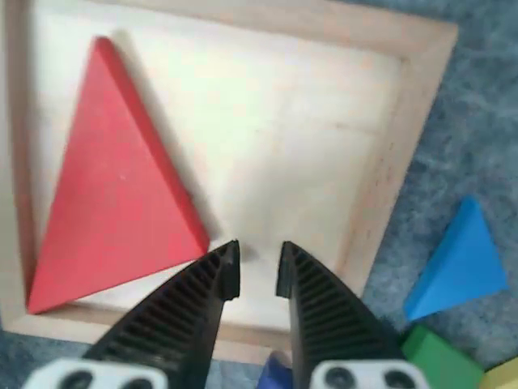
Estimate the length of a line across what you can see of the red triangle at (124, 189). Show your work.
Real size ≈ 4.2 cm
Edges: (60, 173), (194, 207)
Apparent size = √((194 − 60)² + (207 − 173)²) = 138 px
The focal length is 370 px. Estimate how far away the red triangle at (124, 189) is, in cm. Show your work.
Distance = focal length × real size ÷ apparent size = 370 × 4.2 ÷ 138 = 11.3 cm
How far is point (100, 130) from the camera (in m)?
0.108
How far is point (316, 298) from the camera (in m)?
0.095
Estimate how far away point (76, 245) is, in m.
0.125
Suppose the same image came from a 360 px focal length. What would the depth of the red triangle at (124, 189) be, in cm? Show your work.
Distance = focal length × real size ÷ apparent size = 360 × 4.2 ÷ 138 = 11.0 cm
